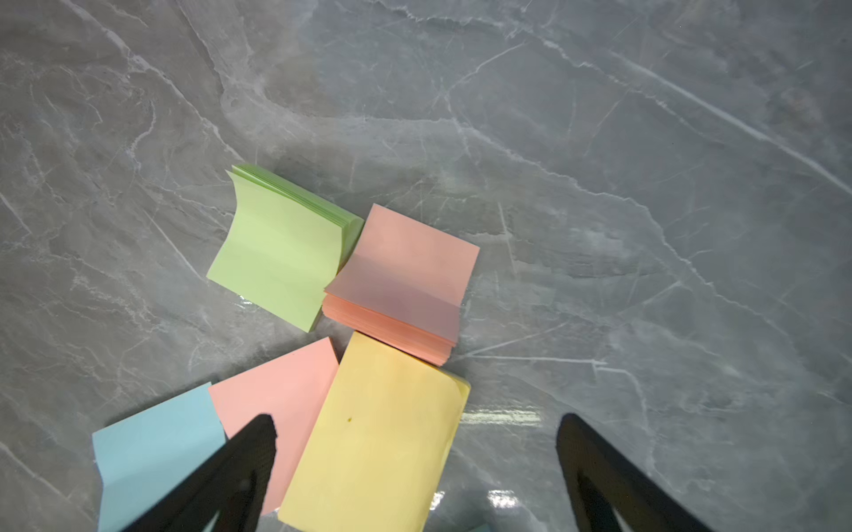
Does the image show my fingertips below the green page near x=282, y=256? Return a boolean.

True.

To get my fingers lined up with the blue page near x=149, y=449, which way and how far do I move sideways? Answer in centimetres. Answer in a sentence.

To be in line with the blue page near x=149, y=449, the fingertips should slide 16.5 cm to the left.

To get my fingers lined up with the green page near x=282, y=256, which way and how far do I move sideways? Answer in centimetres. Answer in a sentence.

To be in line with the green page near x=282, y=256, the fingertips should slide 8.9 cm to the left.

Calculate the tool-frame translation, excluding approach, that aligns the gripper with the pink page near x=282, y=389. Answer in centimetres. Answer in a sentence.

To line the gripper up with the pink page near x=282, y=389 in its own frame, it should move 8.4 cm to the left and 6.1 cm down.

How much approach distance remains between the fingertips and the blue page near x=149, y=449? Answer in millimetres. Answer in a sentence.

Along where the gripper points, the separation between its tips and the blue page near x=149, y=449 is 51 mm.

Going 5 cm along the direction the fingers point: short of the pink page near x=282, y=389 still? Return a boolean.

True

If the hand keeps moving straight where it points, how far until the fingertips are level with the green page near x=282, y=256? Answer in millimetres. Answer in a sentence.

For the fingertips to be even with the green page near x=282, y=256, the arm must advance 111 mm.

